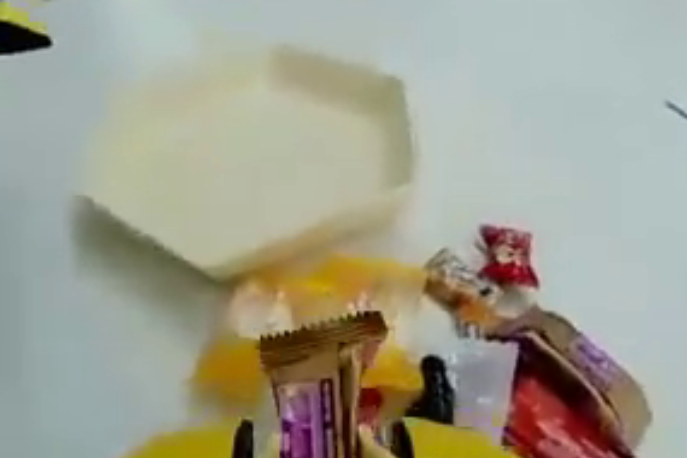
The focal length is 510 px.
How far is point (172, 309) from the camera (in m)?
0.24
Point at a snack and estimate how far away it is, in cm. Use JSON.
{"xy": [507, 244], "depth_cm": 25.2}
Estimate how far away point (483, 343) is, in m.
0.21
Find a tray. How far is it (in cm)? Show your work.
Pixel: (244, 160)
Endpoints: (96, 204), (406, 113)
Size in pixels = √((406 − 96)² + (204 − 113)²) = 323 px
Actual size ≈ 20.4 cm
Depth = focal length × actual size ÷ size in pixels = 510 × 20.4 ÷ 323 = 32.2 cm
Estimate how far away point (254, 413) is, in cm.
20.2
